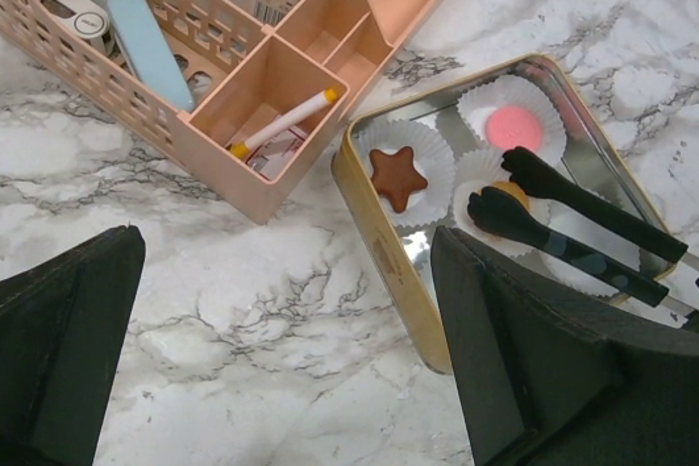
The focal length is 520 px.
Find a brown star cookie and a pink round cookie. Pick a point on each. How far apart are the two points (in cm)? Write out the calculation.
Brown star cookie: at (396, 178), depth ~ 38.1 cm
Pink round cookie: at (512, 125), depth ~ 41.5 cm
Gap across the image ~ 10.8 cm
Depth gap = 41.5 - 38.1 = 3.4 cm
Distance = sqrt(gap across the image**2 + depth gap**2) = sqrt(10.8**2 + 3.4**2) = 11.3 cm
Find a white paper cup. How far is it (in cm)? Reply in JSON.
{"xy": [428, 207], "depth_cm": 37.9}
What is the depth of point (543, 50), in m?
0.465
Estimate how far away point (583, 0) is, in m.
0.494
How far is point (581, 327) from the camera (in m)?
0.076
